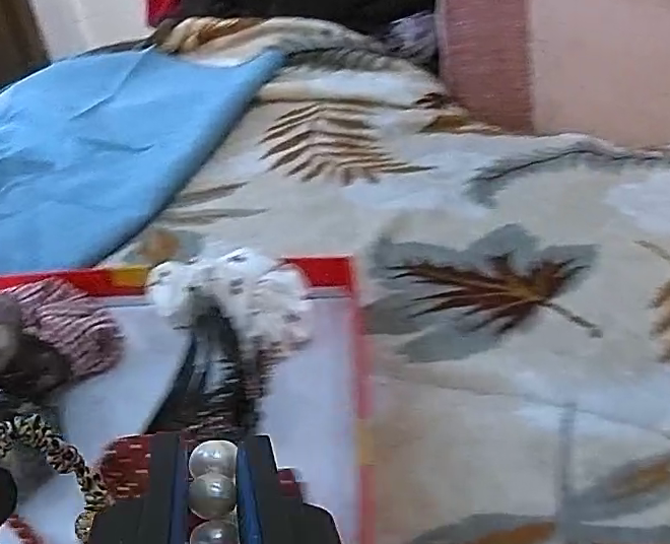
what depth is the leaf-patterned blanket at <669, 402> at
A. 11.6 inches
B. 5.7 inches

A

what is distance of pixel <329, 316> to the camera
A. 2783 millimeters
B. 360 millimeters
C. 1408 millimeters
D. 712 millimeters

B

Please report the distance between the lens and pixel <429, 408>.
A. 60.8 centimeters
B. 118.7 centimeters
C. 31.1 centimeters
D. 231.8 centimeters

C

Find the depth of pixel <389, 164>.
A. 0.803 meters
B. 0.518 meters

B

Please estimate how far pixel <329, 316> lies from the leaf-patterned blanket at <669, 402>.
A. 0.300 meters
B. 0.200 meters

B

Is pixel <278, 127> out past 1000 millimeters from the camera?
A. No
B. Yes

A

